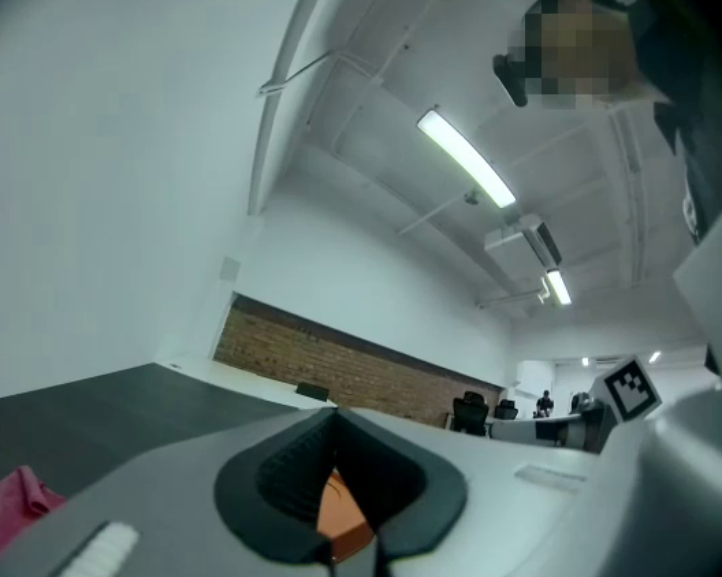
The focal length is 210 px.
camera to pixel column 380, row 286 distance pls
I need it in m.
~2.37 metres
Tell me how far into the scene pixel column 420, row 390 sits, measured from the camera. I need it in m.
~2.51 metres
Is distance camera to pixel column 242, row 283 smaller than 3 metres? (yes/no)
yes
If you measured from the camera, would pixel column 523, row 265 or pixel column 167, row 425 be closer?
pixel column 167, row 425
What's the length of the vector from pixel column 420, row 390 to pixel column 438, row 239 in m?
~2.02 metres
